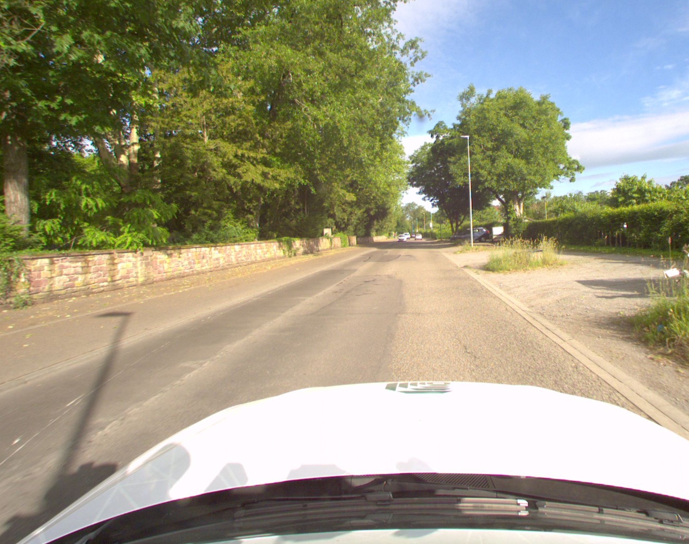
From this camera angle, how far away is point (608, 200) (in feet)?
69.4

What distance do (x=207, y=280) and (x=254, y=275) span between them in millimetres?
1704

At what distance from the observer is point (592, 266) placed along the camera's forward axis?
12.0 m

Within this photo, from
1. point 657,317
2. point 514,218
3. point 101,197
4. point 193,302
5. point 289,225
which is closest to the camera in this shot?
point 657,317

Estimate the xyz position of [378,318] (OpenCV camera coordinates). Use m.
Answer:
(0.67, 0.81, 7.21)

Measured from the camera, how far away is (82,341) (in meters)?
6.64

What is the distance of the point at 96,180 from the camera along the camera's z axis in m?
13.4

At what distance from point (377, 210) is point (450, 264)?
47.8 metres

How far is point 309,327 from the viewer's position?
6888 millimetres

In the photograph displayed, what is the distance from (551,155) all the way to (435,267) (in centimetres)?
1772

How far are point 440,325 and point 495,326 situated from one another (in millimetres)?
899

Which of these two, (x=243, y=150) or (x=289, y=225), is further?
(x=289, y=225)

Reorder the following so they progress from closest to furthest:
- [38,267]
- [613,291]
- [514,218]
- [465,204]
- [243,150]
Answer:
[613,291] < [38,267] < [243,150] < [514,218] < [465,204]

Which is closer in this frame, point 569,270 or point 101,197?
point 569,270

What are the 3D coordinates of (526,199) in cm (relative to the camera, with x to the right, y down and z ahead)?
(1959, -757, 3953)

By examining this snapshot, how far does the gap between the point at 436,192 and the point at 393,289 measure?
48.9 m

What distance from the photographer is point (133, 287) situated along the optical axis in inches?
550

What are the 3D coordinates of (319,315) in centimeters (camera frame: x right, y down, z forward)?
(-39, 79, 776)

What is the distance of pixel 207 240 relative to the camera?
19.6 metres

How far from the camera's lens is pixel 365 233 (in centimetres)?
6710

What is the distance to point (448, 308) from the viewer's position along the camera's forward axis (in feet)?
25.5

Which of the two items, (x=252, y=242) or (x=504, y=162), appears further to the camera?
(x=504, y=162)

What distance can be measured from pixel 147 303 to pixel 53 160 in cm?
1094
